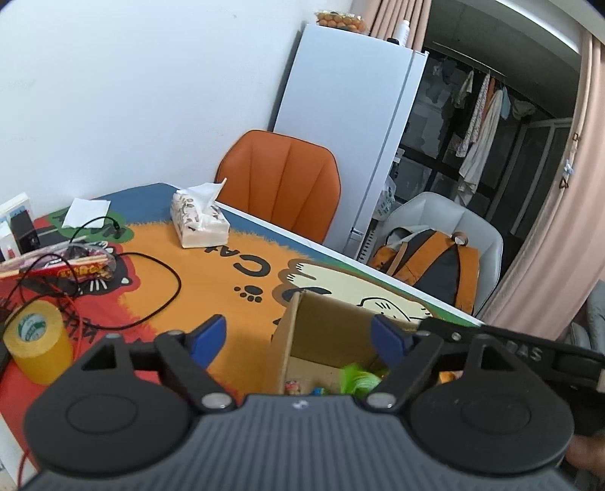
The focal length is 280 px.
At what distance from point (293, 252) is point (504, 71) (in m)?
3.062

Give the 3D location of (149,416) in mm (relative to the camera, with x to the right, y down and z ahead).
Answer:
(-34, 37, 49)

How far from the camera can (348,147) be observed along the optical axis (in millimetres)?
1090

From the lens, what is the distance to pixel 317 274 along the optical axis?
0.531 metres

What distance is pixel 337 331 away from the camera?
304 mm

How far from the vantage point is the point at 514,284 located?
1.367 metres

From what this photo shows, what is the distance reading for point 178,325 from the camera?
0.324 meters

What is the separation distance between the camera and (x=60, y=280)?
282 mm

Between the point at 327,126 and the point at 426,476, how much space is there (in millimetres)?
1187

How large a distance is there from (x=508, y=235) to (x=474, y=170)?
2.780 ft

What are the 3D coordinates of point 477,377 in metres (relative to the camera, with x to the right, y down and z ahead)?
(0.049, 0.035, 0.061)

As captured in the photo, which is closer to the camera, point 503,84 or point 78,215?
point 78,215

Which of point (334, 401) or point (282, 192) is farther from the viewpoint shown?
point (282, 192)

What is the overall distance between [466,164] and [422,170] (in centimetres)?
82.5

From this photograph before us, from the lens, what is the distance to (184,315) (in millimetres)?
342

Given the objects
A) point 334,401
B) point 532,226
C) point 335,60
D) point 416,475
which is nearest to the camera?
point 416,475

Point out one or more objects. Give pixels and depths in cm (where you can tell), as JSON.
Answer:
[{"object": "yellow tape roll", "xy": [36, 342]}, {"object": "green snack packet", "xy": [359, 378]}, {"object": "open cardboard box", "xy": [321, 332], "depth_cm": 30.7}, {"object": "tissue pack", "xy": [199, 221], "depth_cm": 46.1}, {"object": "orange chair", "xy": [282, 181], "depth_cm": 109.2}, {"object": "red snack bag", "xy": [72, 266], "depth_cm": 29.0}]

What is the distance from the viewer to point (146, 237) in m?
0.464
